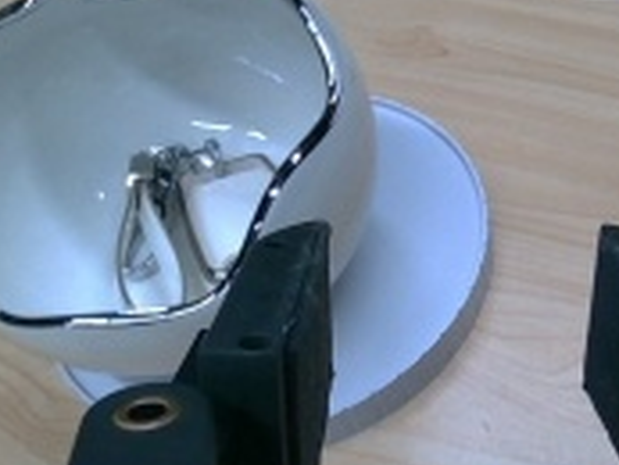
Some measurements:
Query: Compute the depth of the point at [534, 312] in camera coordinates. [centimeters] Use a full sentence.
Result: The point at [534, 312] is at a depth of 25.7 centimeters.
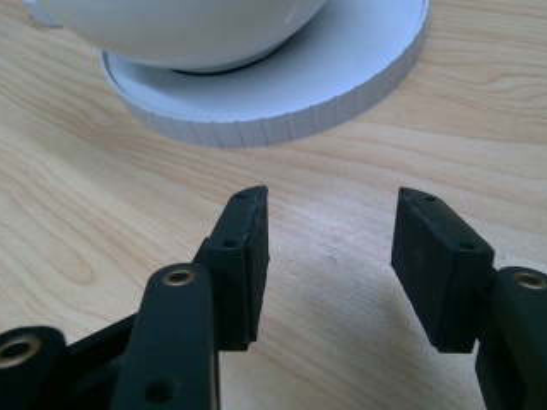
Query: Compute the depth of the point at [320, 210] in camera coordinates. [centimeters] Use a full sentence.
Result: The point at [320, 210] is at a depth of 13.6 centimeters.
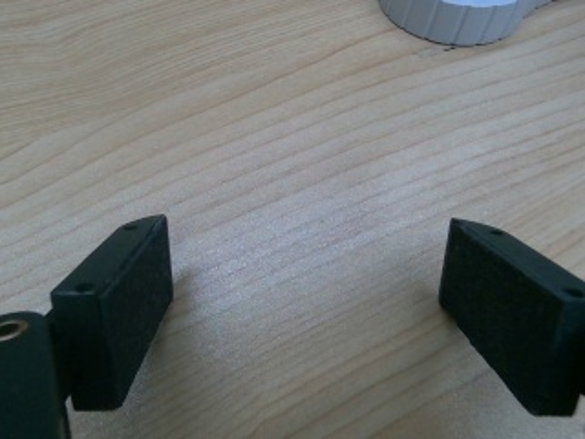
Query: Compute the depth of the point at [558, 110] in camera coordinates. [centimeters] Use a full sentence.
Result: The point at [558, 110] is at a depth of 14.5 centimeters.
